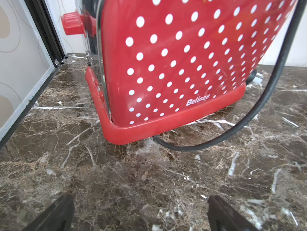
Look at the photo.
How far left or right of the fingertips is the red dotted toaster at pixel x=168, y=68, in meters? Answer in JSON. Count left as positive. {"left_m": -0.029}
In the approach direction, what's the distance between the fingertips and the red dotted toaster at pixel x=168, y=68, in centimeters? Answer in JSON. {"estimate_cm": 8.7}
